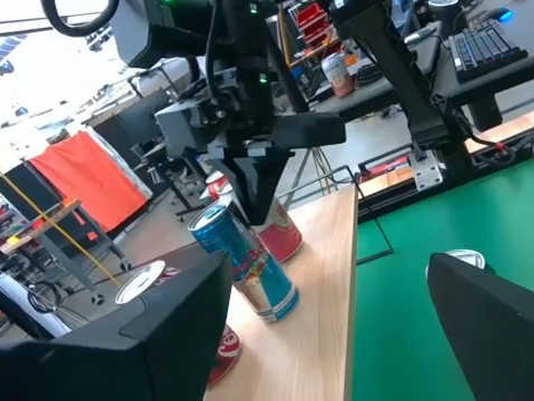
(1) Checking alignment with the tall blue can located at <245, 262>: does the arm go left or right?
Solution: Pretty sure it's left.
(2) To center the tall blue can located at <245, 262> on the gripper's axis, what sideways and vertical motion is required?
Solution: Go 0.061 m left and 0.114 m down.
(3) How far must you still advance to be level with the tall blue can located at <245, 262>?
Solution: That'd be 0.207 m.
